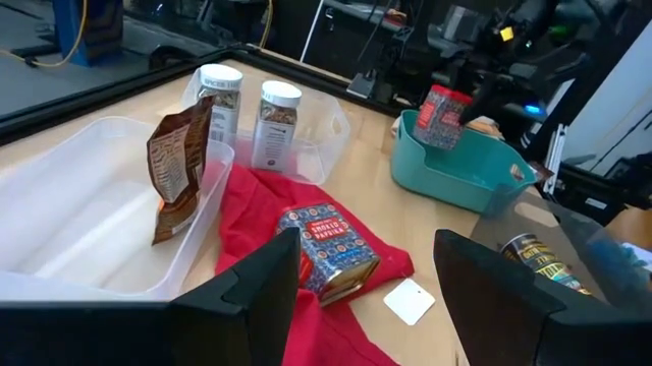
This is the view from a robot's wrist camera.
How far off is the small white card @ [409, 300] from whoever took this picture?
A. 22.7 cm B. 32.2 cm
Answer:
B. 32.2 cm
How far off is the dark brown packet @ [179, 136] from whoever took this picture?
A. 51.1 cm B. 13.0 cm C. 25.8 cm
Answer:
C. 25.8 cm
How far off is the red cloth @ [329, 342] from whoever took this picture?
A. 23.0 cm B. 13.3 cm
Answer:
A. 23.0 cm
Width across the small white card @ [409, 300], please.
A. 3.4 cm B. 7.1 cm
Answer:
A. 3.4 cm
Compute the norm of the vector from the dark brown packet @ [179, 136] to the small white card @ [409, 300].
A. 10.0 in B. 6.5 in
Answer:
A. 10.0 in
